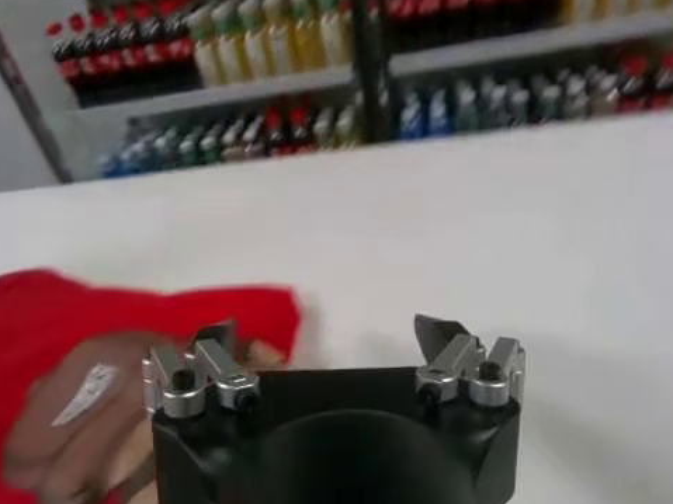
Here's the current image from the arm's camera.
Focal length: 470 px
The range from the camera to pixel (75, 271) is 0.45 m.
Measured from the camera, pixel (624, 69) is 1.24 m away.
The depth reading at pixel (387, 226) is 0.42 m.
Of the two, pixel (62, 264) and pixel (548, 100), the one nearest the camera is pixel (62, 264).
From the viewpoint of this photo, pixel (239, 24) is 1.28 m away.
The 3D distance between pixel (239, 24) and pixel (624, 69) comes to 1.05 m.
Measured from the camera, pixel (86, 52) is 1.33 m away.
